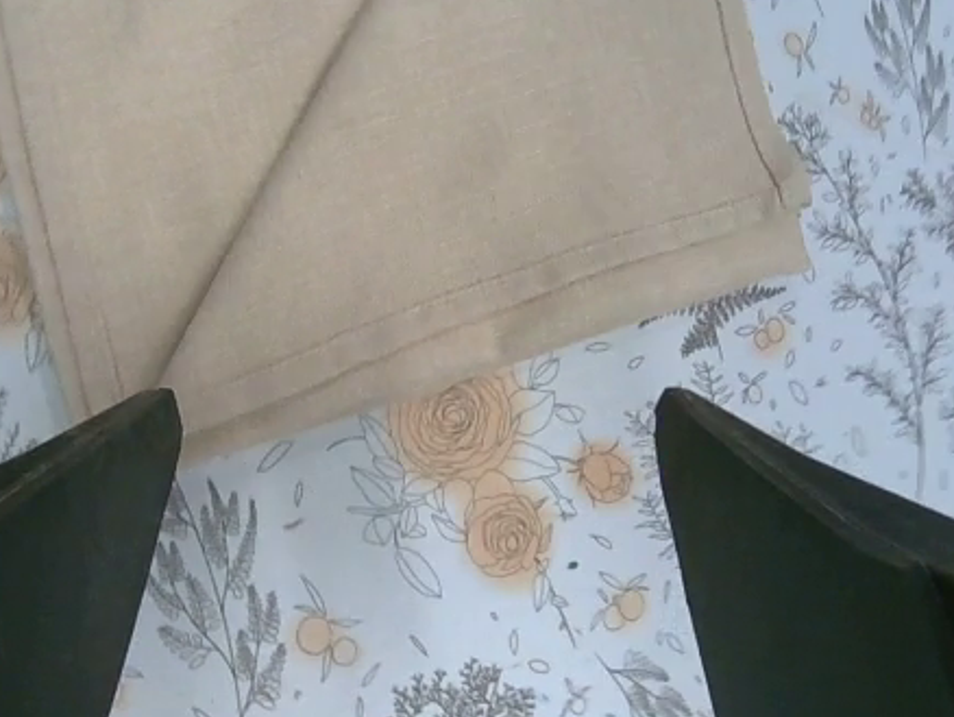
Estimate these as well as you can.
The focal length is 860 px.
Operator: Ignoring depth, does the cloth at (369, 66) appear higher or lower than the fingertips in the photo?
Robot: Higher.
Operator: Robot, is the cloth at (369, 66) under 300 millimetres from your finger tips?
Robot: Yes.
